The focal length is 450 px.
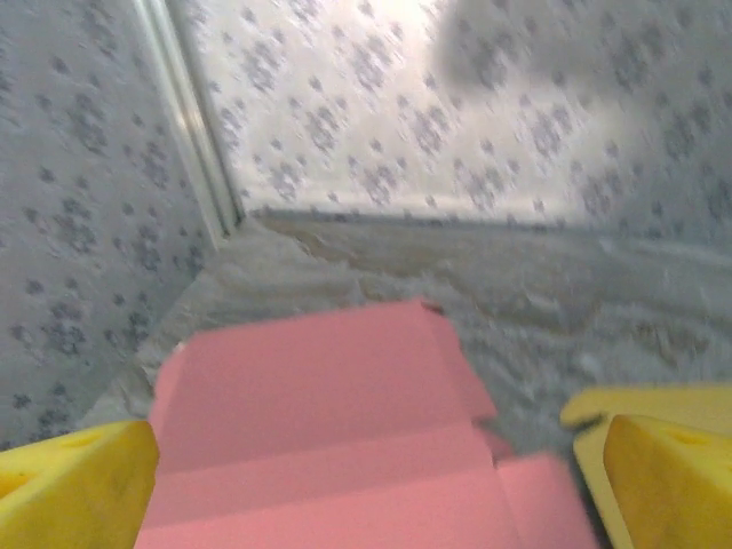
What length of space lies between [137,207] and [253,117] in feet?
0.512

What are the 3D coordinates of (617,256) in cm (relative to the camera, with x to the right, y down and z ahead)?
(23.5, -1.8, 42.7)

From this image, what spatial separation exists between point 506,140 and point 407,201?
12.7 centimetres

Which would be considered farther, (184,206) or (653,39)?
(184,206)

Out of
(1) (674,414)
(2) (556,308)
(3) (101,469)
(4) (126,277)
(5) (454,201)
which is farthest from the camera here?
(5) (454,201)

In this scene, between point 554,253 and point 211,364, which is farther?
point 554,253

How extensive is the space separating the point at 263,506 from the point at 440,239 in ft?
1.031

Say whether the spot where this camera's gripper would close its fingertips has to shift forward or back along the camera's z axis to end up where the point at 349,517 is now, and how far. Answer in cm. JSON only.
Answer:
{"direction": "forward", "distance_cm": 13.8}

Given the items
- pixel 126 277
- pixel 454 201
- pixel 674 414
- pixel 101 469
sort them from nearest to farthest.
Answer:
pixel 101 469 < pixel 674 414 < pixel 126 277 < pixel 454 201

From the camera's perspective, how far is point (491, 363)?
13.51 inches

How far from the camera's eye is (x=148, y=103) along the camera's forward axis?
44.2cm

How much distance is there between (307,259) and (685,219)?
0.390 m

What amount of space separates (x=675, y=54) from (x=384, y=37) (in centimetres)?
24.7

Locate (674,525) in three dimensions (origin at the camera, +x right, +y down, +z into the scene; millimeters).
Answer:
(50, 41, 73)

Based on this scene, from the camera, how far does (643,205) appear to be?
1.490 ft

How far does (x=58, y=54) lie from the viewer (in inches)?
13.68

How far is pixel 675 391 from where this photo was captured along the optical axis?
0.307 metres

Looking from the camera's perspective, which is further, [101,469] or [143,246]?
[143,246]

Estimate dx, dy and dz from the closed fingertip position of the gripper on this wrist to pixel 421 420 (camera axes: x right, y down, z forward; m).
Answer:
(0.028, 0.051, 0.175)

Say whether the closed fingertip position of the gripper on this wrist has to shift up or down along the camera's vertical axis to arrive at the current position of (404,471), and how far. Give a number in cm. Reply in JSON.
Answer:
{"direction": "down", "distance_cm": 7.3}

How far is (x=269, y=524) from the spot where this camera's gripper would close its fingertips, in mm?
174

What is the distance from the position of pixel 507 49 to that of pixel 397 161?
15.1cm

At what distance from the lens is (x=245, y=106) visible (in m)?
0.488

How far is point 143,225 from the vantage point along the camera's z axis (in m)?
0.449

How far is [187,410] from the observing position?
29.6 cm

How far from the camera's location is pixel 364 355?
32.3 centimetres

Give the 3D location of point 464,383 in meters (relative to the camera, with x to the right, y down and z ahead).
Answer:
(0.062, 0.072, 0.299)
